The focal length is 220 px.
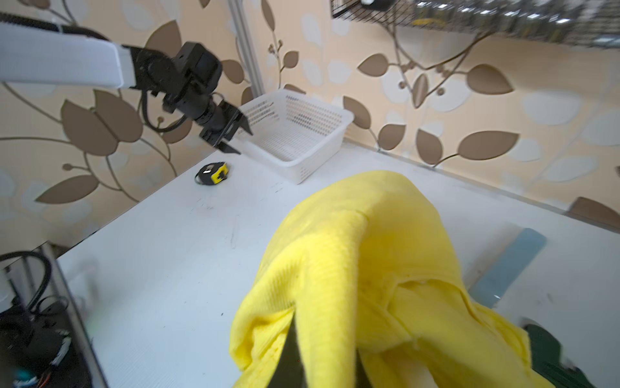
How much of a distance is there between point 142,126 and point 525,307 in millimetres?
966

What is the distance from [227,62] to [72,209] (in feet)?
1.949

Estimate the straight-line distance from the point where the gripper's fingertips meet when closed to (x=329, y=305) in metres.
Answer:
0.028

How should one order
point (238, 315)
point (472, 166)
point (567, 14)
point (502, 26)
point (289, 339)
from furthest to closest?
point (472, 166)
point (502, 26)
point (567, 14)
point (238, 315)
point (289, 339)

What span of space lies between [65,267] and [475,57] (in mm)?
968

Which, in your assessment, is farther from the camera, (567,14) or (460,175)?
(460,175)

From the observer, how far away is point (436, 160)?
1.930ft

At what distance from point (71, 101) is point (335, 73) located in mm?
653

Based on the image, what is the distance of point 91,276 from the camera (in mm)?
467

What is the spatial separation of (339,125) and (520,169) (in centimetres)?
43.2

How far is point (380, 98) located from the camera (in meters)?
0.584

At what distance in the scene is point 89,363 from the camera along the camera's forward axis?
359 millimetres

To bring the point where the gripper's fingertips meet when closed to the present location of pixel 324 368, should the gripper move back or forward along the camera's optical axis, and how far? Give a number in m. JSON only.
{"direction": "back", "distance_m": 0.035}

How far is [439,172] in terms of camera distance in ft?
1.922

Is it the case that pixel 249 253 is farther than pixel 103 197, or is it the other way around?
pixel 103 197

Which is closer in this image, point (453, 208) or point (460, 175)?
point (453, 208)

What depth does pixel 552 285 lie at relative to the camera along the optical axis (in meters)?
0.364

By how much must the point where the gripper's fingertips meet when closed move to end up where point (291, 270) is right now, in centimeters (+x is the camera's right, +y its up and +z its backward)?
(-1.0, 1.7, -0.1)

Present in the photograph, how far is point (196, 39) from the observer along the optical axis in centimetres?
64.6

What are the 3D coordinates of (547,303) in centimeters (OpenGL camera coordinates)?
(36.8, -17.2, -34.8)

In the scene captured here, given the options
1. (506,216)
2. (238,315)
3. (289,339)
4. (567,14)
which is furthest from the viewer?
(506,216)

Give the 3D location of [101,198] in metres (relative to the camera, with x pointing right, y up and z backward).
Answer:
(-0.621, -0.026, -0.619)

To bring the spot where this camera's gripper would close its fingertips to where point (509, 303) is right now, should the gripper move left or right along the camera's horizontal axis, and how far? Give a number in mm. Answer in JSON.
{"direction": "right", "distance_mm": 312}

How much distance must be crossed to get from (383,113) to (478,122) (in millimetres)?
219

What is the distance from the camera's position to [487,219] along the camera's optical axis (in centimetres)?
46.0

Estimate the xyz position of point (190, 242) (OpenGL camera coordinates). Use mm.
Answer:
(-294, -115, -500)

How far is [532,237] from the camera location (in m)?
0.354
